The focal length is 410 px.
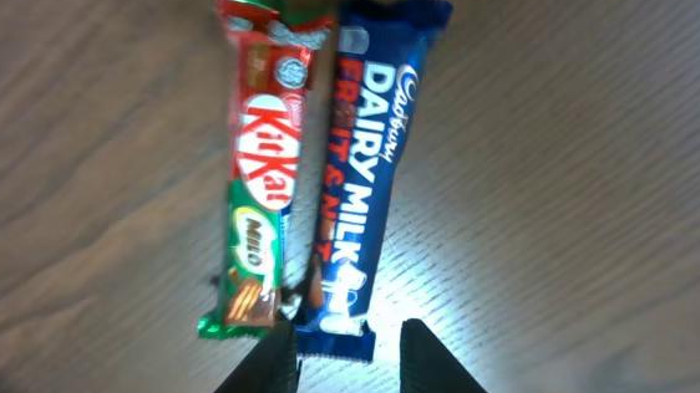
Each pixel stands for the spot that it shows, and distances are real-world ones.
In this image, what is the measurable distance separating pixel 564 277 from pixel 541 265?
0.01 meters

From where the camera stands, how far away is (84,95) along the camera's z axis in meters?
0.15

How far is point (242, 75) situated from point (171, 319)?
0.12m

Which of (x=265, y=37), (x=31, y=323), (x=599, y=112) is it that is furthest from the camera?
(x=31, y=323)

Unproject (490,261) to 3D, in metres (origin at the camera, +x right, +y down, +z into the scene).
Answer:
(0.063, 0.030, 0.182)

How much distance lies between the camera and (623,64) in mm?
156

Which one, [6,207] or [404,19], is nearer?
[404,19]

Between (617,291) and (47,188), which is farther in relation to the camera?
(617,291)

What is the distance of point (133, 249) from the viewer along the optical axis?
0.576 feet

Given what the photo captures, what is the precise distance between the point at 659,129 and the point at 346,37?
13.3cm

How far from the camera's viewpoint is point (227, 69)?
15.2 cm

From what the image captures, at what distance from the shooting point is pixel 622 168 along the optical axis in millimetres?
170

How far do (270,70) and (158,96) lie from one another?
0.05 meters

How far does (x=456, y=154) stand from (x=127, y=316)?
167mm

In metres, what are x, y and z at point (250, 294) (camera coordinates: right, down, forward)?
(-0.039, 0.039, 0.159)

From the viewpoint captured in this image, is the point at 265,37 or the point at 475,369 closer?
the point at 265,37

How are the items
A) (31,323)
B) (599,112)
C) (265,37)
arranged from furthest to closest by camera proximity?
(31,323) > (599,112) > (265,37)

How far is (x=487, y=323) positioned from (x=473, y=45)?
127 mm

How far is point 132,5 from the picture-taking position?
0.471ft

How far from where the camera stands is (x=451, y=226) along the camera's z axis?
17.6 centimetres

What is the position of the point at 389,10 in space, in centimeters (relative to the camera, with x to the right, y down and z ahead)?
(1.3, -6.1, 13.2)

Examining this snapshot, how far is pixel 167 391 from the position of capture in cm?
20.3

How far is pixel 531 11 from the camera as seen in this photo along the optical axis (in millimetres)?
149
